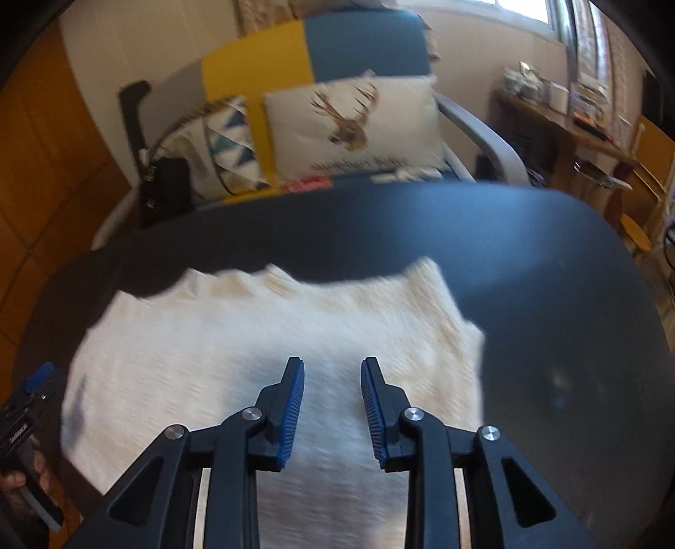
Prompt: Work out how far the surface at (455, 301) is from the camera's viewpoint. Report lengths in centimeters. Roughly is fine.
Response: 17 centimeters.

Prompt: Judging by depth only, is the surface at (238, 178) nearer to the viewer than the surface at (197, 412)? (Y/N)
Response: N.

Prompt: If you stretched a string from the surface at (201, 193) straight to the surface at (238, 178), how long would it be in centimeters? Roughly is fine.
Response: 16 centimeters.

